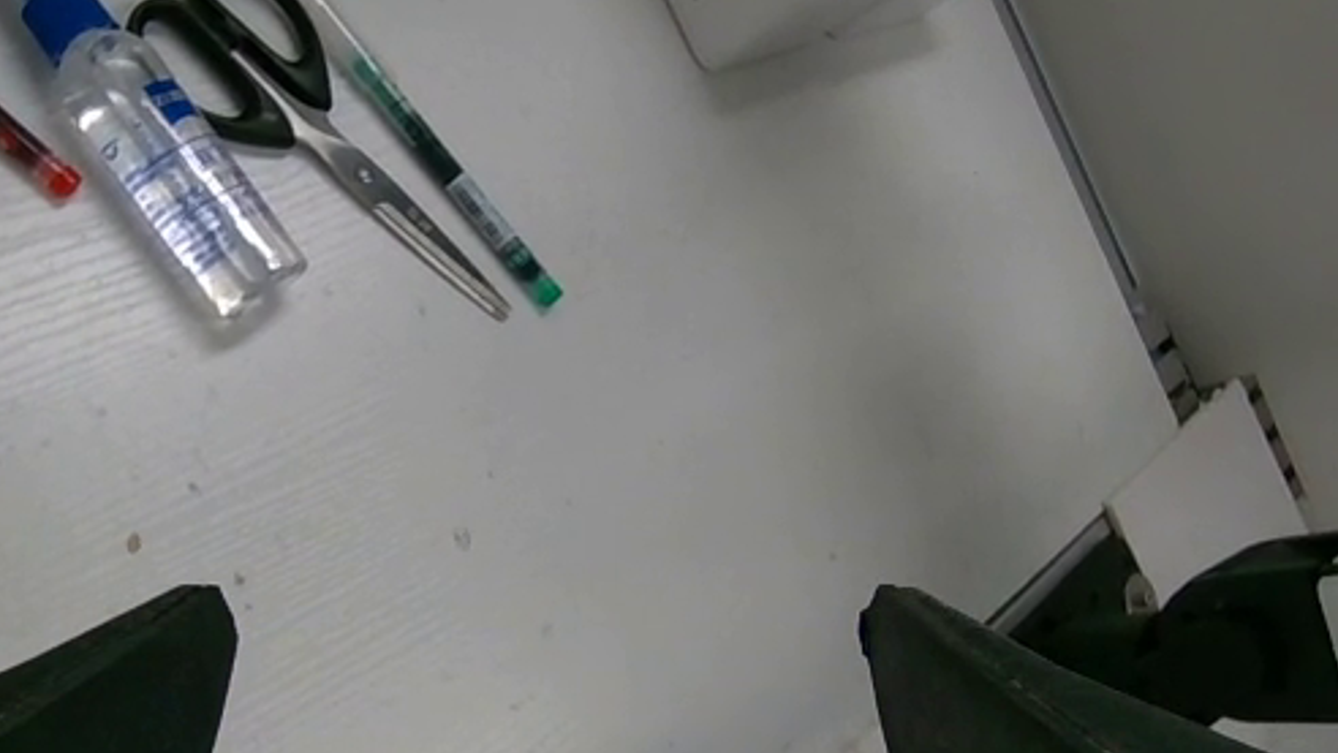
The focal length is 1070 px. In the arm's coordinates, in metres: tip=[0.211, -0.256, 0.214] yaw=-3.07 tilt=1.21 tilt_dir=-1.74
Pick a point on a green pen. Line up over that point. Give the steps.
Green pen: at (349, 55)
Going straight down, the gripper lands at: (212, 695)
Gap right in the image ≈ 0.028 m
Gap up in the image ≈ 0.226 m
Image right, in the arm's axes = (cos(yaw), sin(yaw)) = (cos(-3.07), sin(-3.07)) = (-0.997, -0.072)
Image up, in the arm's axes = (-sin(yaw), cos(yaw)) = (0.072, -0.997)
Move = gap right × image right + gap up × image up = 0.028 × (-0.997, -0.072) + 0.226 × (0.072, -0.997) = (-0.012, -0.227) m
New position = tip + move = (0.211, -0.256) + (-0.012, -0.227) = (0.199, -0.483) m
Distance to move = √((-0.012)² + (-0.227)²) = 0.227 m
Lined up before the move (within 0.02 m)? 0.227 ≥ 0.02, so no
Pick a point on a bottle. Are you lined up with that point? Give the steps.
Bottle: at (150, 142)
Going straight down, the gripper lands at: (212, 695)
Gap right in the image ≈ -0.037 m
Gap up in the image ≈ 0.159 m
Image right, in the arm's axes = (cos(yaw), sin(yaw)) = (cos(-3.07), sin(-3.07)) = (-0.997, -0.072)
Image up, in the arm's axes = (-sin(yaw), cos(yaw)) = (0.072, -0.997)
Move = gap right × image right + gap up × image up = -0.037 × (-0.997, -0.072) + 0.159 × (0.072, -0.997) = (0.048, -0.156) m
New position = tip + move = (0.211, -0.256) + (0.048, -0.156) = (0.259, -0.412) m
Distance to move = √(0.048² + (-0.156)²) = 0.163 m
Lined up (within 0.02 m)? 0.163 ≥ 0.02, so no
